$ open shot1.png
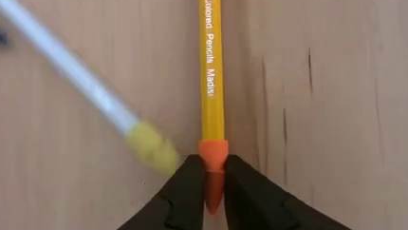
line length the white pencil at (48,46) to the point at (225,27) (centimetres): 7
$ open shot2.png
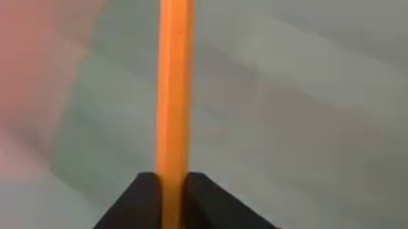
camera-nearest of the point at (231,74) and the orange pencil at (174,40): orange pencil at (174,40)
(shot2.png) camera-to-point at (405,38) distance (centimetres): 18
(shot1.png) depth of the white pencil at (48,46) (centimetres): 12
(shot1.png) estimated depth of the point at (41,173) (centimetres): 11
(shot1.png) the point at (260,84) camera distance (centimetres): 11
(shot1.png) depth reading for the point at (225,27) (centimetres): 12
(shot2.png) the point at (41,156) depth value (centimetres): 25
